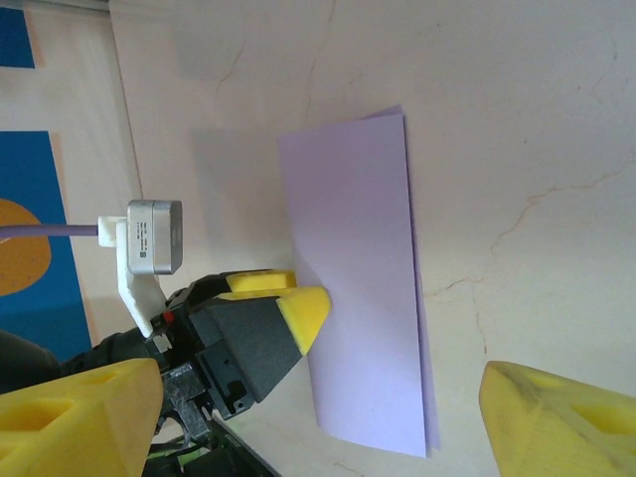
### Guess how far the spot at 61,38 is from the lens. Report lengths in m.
0.700

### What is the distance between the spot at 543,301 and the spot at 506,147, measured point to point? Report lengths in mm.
67

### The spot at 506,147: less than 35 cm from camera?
Yes

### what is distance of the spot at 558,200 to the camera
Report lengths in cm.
15.1

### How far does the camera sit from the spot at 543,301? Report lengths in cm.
16.2

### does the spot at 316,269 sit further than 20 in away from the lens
No

